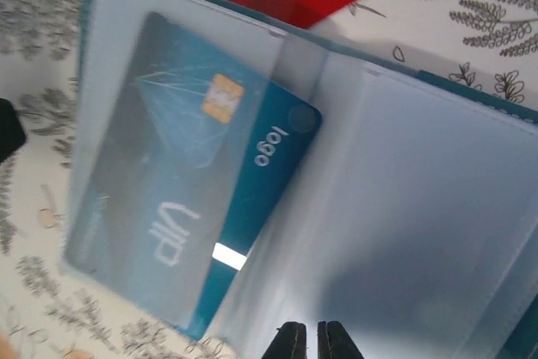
Width of the blue diamond-print card please. Reply in plain English.
Something like 53 millimeters.
